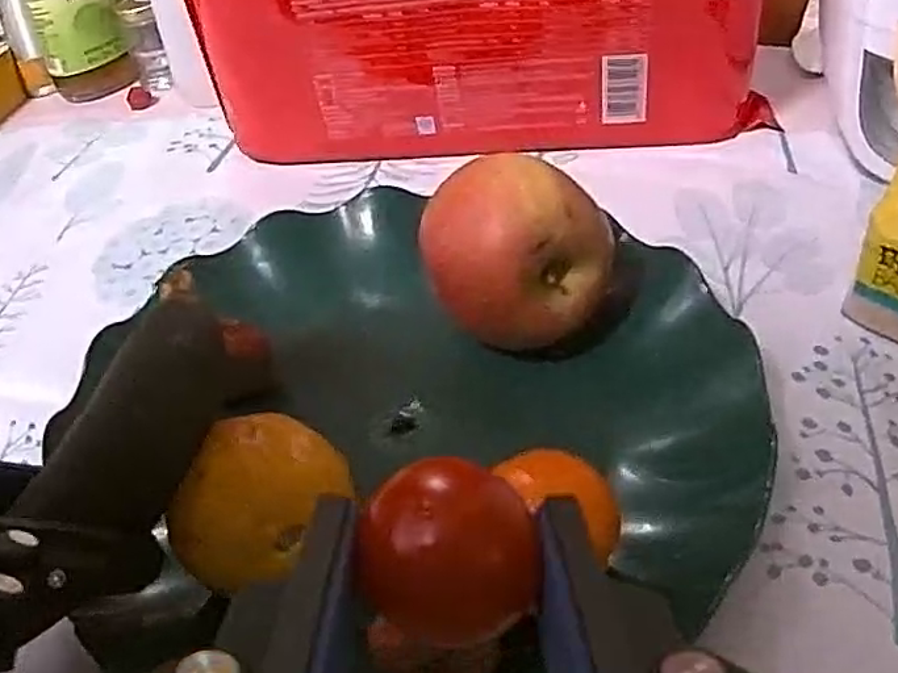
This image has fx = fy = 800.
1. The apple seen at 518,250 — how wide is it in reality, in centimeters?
~7.0 cm
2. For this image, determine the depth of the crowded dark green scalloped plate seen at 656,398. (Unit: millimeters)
~267 mm
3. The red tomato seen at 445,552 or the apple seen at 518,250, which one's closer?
The red tomato
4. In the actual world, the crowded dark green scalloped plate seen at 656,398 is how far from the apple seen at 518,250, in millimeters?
~70 mm
